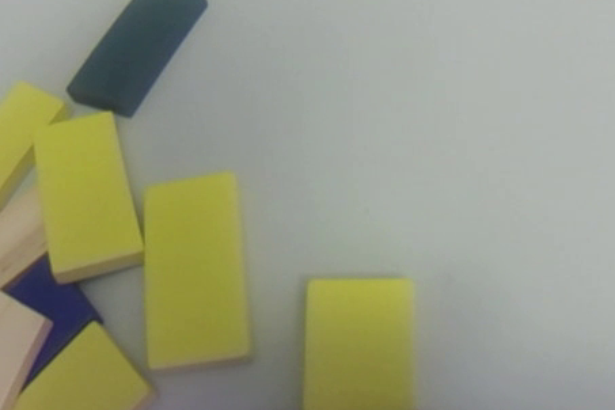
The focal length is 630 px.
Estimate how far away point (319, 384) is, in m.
0.122
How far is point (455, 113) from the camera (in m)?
0.142
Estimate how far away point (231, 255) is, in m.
0.125
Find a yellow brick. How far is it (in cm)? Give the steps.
Position in the image: (357, 401)
Endpoints: (304, 385), (413, 385)
Apparent size = 413 - 304 = 109 px
Actual size ≈ 2.2 cm
Distance from the camera = focal length × actual size / apparent size = 630 × 2.2 / 109 = 12.7 cm
